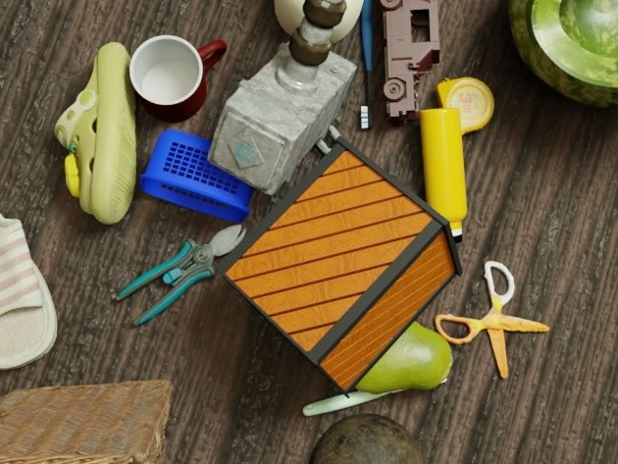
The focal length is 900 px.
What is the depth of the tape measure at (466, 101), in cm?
99.7
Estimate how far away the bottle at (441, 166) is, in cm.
96.4
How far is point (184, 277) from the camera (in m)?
0.931
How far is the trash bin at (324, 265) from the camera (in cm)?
87.4
